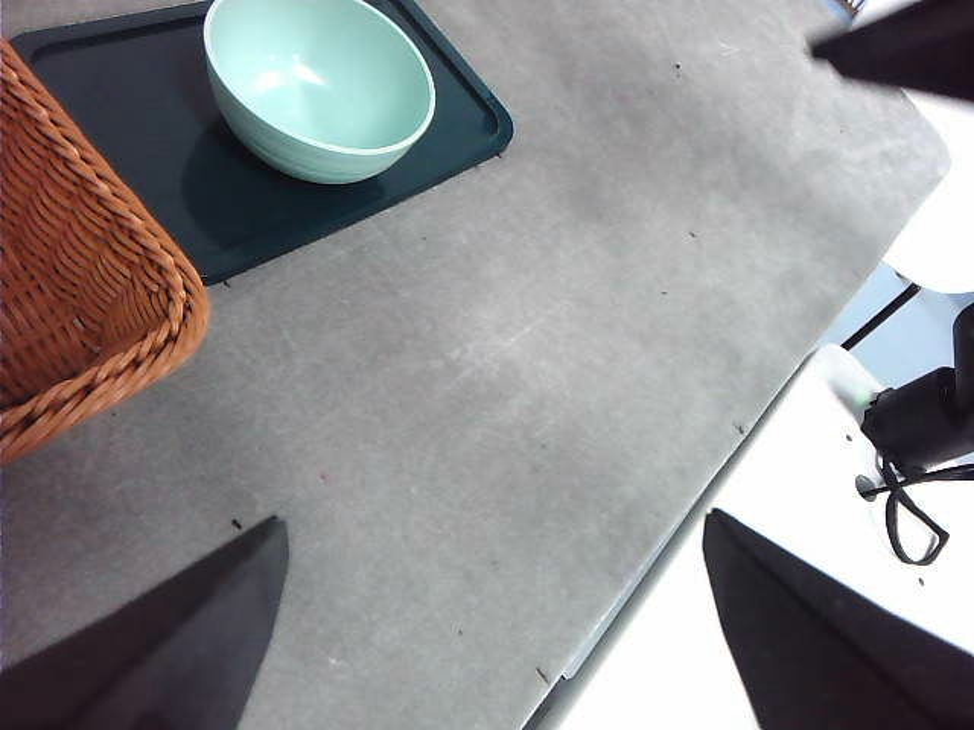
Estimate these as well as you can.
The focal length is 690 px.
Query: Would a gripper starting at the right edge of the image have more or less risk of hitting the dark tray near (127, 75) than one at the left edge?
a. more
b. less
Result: b.
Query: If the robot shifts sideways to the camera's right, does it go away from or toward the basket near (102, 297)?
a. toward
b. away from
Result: b.
